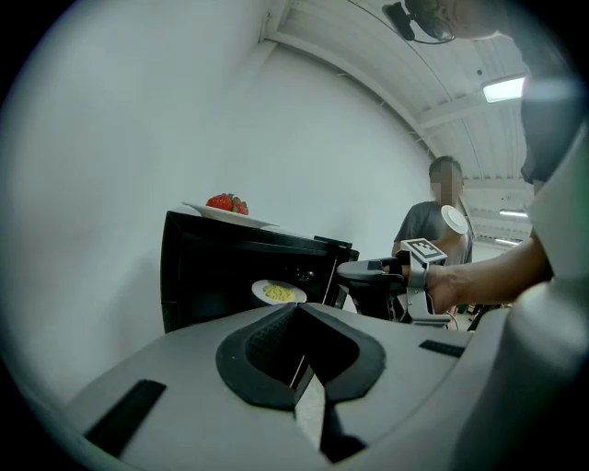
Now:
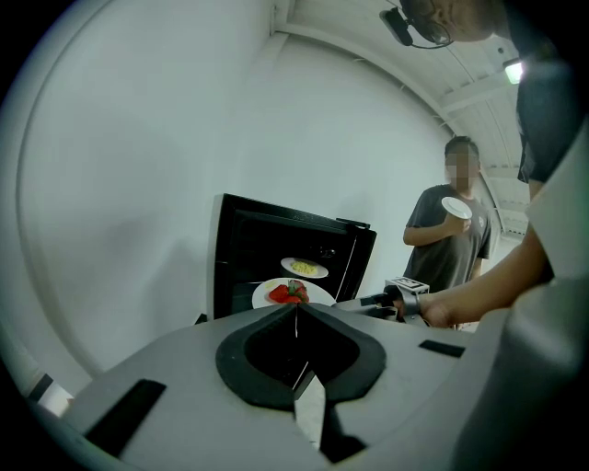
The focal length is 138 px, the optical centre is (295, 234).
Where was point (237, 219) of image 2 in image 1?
[187, 244]
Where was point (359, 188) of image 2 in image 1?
[335, 202]
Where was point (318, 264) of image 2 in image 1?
[296, 287]
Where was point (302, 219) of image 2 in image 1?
[273, 242]
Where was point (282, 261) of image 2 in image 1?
[254, 286]
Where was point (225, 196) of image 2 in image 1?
[170, 215]
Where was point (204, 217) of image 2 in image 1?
hidden
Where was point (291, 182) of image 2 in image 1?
[266, 195]
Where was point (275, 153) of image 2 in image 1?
[250, 164]
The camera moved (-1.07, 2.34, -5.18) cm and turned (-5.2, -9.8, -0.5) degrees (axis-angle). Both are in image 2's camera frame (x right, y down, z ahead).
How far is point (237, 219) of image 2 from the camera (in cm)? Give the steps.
In image 1: (187, 244)
Lens distortion: too large to triangulate
Estimated depth ≈ 21.3 cm
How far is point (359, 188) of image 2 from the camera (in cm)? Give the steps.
In image 1: (335, 202)
Lens distortion: small
With the camera's turn undone = (335, 202) rotated by (5.2, 9.8, 0.5) degrees = (364, 186)
Parallax in x = 364 - 359 = 5 px, too small to triangulate
Estimated depth ≈ 104.3 cm
